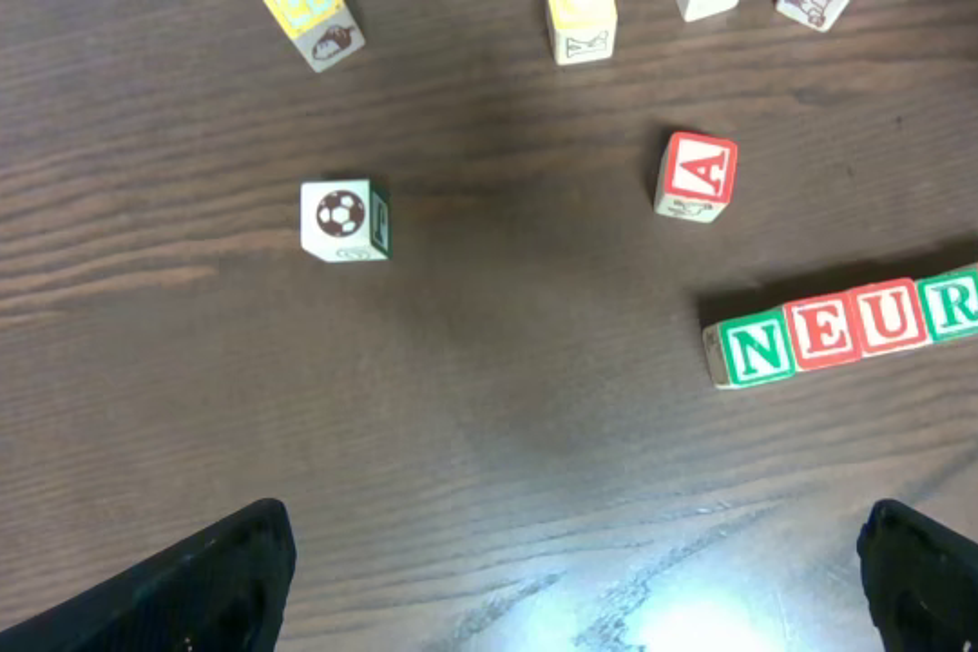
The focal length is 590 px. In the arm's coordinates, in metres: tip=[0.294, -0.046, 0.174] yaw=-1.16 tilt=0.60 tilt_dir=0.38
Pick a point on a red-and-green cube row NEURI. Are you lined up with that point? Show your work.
Red-and-green cube row NEURI: at (826, 332)
Where the gripper would land if lowered vertically: (559, 457)
Error right in the picture: about 0.116 m
Error up in the picture: about 0.056 m
Picture right, in the arm's axes = (cos(yaw), sin(yaw)) = (cos(-1.16), sin(-1.16)) = (0.399, -0.917)
Picture up, in the arm's axes = (-sin(yaw), cos(yaw)) = (0.917, 0.399)
Move = error right * picture right + error up * picture up = 0.116 * (0.399, -0.917) + 0.056 * (0.917, 0.399) = (0.098, -0.084) m
Goal = tip + move = (0.294, -0.046) + (0.098, -0.084) = (0.392, -0.130) m
Length of the move = sqrt(0.098^2 + (-0.084)^2) = 0.129 m
Lined up (within 0.02 m)? 0.129 >= 0.02, so no
